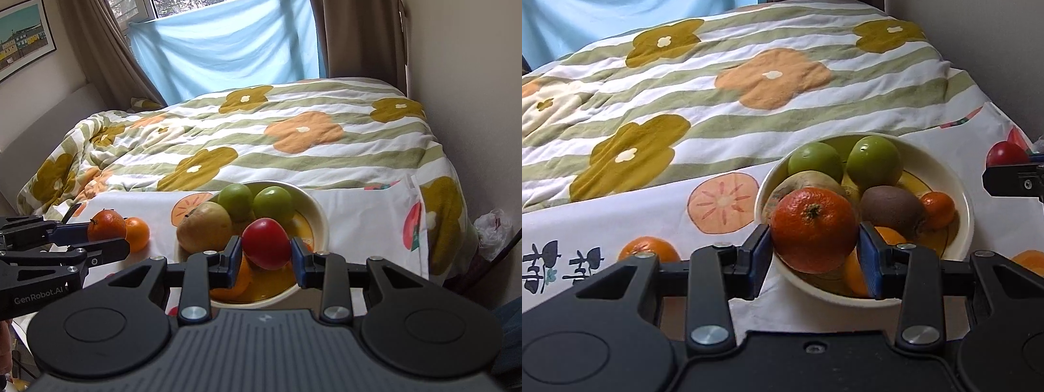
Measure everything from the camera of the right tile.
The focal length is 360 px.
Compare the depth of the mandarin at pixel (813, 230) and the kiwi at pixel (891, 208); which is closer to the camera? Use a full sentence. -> Comparing the mandarin at pixel (813, 230) and the kiwi at pixel (891, 208), the smaller distance from the camera belongs to the mandarin.
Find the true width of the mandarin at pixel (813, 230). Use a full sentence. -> The breadth of the mandarin at pixel (813, 230) is about 1.4 inches.
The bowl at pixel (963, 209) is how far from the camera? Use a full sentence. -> The distance from the camera to the bowl at pixel (963, 209) is 12.2 inches.
